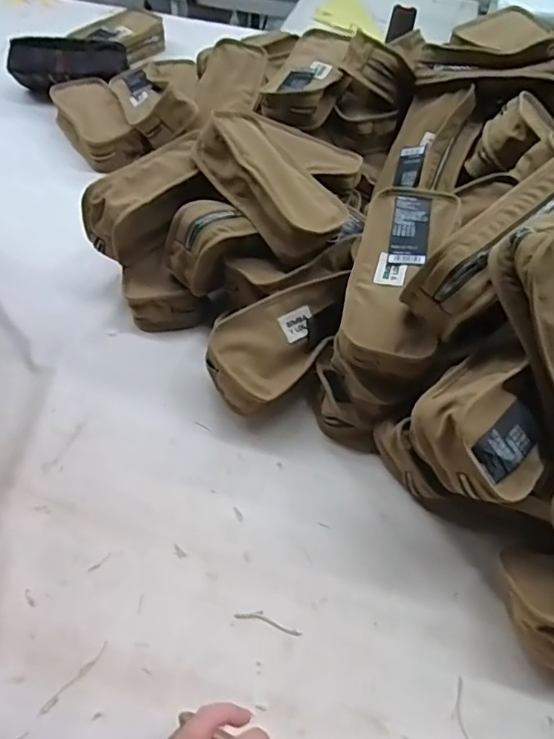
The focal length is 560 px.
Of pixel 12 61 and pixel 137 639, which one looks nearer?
pixel 137 639

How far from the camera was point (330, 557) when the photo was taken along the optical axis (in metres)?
0.486

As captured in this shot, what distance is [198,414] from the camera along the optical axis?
22.79 inches

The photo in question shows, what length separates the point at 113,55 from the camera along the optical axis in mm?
906

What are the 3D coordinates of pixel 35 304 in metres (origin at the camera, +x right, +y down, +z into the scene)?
(-0.285, -0.077, 0.660)

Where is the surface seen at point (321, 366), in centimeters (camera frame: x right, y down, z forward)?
(4.4, -0.3, 56.1)

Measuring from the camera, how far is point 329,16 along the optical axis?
1498 mm

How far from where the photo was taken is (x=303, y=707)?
0.416m

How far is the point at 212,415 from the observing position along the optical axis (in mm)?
579

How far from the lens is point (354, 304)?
501 millimetres

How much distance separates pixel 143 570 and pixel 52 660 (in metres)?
0.091

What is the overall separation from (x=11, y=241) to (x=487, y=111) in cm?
64.6

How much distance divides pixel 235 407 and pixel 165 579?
0.541 feet

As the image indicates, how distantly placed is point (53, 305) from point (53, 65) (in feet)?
1.575

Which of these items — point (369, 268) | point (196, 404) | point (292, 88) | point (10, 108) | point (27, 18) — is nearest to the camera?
point (369, 268)

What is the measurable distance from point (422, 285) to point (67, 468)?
1.198 feet

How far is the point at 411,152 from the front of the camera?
733mm

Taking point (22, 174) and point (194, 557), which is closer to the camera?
point (194, 557)

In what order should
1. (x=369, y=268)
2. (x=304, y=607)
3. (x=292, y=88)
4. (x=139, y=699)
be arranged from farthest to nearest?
(x=292, y=88)
(x=369, y=268)
(x=304, y=607)
(x=139, y=699)

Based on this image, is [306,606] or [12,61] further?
[12,61]

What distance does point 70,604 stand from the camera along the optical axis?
0.453 meters

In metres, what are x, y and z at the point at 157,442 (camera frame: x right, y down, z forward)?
(-0.119, 0.072, 0.554)

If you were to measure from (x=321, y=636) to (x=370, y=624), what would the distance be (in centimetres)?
4.1
